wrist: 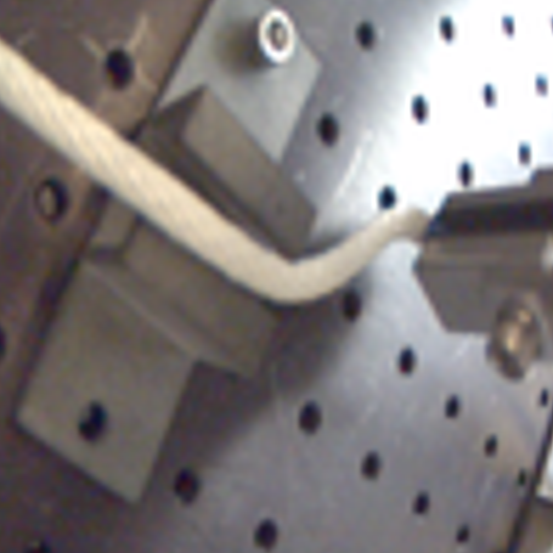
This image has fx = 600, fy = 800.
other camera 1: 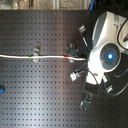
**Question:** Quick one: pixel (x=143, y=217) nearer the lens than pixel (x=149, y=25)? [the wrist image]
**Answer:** yep

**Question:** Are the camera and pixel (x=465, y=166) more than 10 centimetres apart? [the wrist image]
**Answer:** yep

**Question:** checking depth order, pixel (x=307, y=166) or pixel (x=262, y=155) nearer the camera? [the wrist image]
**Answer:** pixel (x=262, y=155)

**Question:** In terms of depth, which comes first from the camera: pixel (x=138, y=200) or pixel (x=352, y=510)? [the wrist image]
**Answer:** pixel (x=138, y=200)

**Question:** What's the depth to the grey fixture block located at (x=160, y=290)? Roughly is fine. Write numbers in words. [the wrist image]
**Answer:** ten centimetres

